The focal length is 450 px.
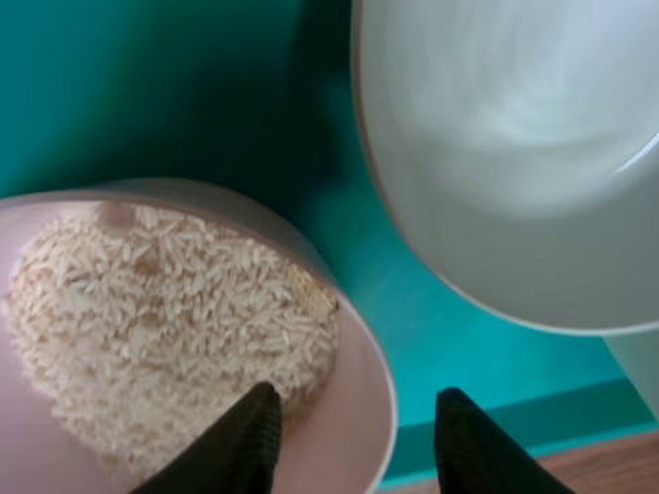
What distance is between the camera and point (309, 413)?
14.2 centimetres

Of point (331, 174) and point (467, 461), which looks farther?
point (331, 174)

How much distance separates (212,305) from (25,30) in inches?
3.20

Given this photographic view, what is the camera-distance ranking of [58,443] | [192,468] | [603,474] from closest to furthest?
[192,468] → [58,443] → [603,474]

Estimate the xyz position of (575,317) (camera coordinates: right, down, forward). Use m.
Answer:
(0.058, 0.017, 0.101)

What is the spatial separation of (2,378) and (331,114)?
0.369 feet

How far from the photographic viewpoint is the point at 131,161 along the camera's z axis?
124 millimetres

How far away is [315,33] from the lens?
11.2 centimetres

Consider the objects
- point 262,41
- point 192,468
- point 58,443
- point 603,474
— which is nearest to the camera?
point 192,468

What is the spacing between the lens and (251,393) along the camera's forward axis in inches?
3.46

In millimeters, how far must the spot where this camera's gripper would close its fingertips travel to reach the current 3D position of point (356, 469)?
34

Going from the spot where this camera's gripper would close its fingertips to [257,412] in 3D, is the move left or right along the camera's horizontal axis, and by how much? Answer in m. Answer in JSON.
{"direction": "left", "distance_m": 0.018}

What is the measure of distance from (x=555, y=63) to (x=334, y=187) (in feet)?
0.220

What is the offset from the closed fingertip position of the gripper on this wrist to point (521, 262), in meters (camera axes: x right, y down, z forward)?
(0.044, -0.030, 0.018)

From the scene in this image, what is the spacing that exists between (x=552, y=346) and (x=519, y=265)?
0.219 ft

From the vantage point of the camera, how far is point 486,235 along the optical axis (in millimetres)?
115

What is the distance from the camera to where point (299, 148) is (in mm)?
124

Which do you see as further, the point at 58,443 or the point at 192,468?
the point at 58,443

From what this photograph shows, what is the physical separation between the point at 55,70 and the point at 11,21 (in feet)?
0.041

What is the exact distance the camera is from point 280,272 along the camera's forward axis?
5.14 inches

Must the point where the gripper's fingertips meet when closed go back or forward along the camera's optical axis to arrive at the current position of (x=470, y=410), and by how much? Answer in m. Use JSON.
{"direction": "back", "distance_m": 0.018}

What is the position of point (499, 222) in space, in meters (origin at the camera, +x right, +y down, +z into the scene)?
(0.047, -0.007, 0.121)

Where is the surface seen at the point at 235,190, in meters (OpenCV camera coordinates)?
(-0.026, -0.016, 0.129)

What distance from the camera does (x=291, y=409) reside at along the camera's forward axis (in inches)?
5.65

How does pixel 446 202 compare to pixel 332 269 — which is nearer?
pixel 446 202

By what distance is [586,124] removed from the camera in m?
0.118

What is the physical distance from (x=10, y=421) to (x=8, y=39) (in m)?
0.097
